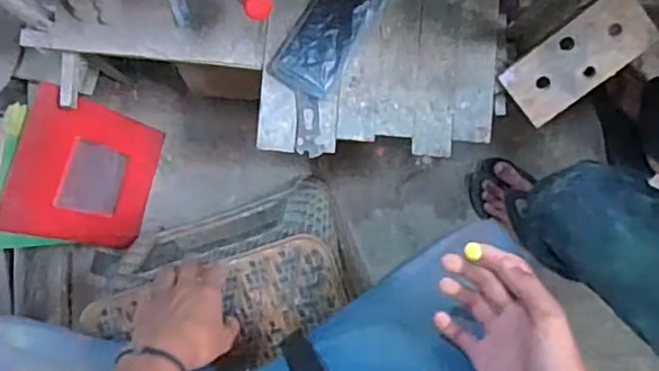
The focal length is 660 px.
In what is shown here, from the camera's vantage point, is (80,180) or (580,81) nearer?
(580,81)

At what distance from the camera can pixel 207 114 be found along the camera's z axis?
3.796 feet

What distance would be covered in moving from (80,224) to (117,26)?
33.1cm

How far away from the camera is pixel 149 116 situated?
113.9cm

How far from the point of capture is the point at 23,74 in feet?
3.64

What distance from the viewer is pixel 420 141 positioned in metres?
0.87

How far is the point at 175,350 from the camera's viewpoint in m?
0.50

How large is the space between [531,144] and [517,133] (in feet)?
0.10

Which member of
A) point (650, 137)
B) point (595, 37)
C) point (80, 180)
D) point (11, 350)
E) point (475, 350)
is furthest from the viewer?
point (650, 137)

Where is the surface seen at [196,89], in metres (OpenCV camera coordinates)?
(-0.229, -0.165, 1.122)

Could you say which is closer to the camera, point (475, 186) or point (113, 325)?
point (113, 325)

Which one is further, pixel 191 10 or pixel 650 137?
pixel 650 137

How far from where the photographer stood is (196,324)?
529mm

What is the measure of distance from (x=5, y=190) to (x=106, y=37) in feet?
0.81

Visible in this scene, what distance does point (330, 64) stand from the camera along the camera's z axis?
859 mm

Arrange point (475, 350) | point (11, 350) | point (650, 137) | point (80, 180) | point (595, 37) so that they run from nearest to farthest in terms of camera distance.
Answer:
point (475, 350), point (11, 350), point (595, 37), point (80, 180), point (650, 137)

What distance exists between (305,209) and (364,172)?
33.1 cm

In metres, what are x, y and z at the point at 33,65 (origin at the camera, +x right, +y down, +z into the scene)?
(-0.509, -0.206, 1.109)

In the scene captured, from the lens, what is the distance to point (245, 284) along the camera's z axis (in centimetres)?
70.4

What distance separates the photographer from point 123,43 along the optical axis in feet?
2.87

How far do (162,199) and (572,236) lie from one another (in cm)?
72.2

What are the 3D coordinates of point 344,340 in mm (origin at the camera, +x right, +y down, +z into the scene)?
(13, 134, 584)

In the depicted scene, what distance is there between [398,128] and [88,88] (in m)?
0.56
